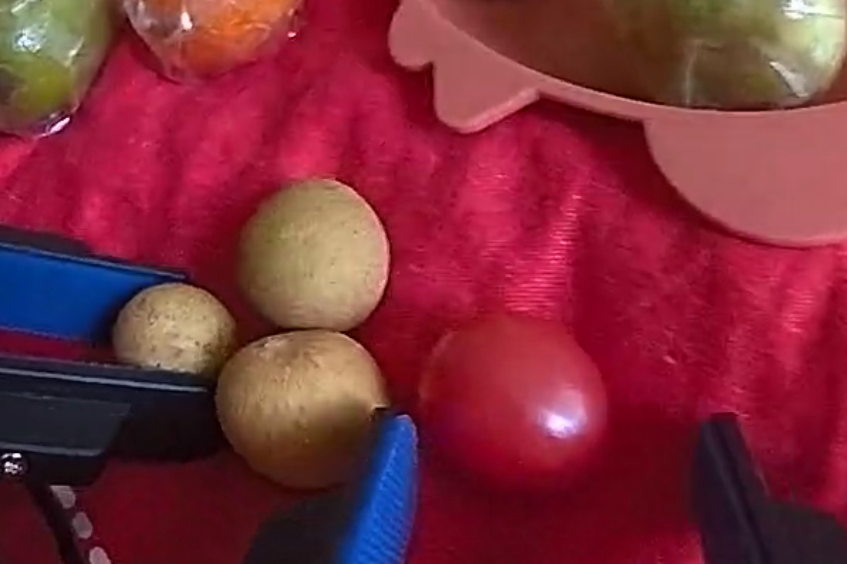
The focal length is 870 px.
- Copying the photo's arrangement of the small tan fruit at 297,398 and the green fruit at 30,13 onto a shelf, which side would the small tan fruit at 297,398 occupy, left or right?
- Right.
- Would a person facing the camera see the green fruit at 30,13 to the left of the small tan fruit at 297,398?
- No.
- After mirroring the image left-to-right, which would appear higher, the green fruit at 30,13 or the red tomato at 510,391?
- The green fruit.
